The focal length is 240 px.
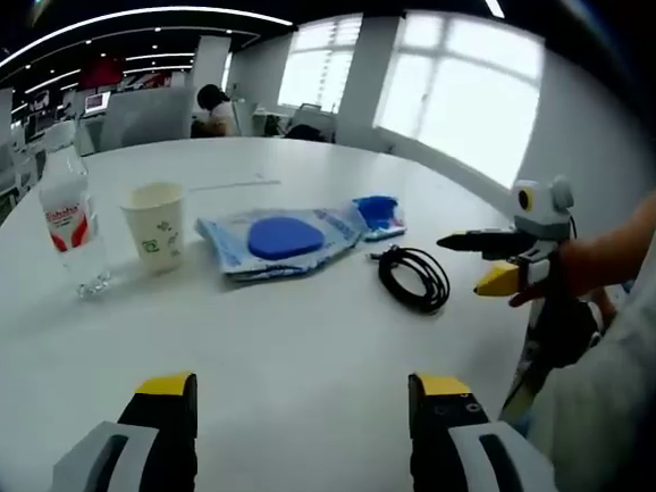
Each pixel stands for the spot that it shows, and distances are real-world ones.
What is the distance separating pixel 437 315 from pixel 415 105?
2.653 meters

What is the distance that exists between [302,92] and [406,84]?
6.157 ft

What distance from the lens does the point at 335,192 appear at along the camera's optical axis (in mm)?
515

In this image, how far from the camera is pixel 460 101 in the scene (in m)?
1.793

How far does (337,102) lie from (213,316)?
339.9cm

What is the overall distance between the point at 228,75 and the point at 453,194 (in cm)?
611.9

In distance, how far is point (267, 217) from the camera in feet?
1.094

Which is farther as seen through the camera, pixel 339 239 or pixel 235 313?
pixel 339 239

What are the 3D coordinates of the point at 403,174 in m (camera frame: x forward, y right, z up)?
(0.865, 0.290, 0.276)

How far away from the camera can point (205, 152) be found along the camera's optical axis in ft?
2.011

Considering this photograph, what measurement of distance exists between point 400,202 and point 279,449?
558 millimetres

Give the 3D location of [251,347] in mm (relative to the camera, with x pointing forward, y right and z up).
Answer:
(184, -65, -85)

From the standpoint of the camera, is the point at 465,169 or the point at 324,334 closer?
the point at 324,334

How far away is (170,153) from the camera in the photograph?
576 millimetres

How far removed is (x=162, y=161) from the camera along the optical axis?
0.512 meters

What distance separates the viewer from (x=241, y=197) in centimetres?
40.5

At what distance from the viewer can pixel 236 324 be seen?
0.655 ft

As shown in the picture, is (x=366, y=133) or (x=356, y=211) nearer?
(x=356, y=211)

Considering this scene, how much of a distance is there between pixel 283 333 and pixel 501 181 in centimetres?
227.2

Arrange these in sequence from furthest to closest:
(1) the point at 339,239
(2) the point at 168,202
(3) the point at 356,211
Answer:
(3) the point at 356,211, (1) the point at 339,239, (2) the point at 168,202

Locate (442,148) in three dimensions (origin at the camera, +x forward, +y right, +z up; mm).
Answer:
(2095, 1152, 994)

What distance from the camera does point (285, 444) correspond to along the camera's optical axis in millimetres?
123

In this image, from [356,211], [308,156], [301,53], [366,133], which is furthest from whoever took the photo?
[301,53]
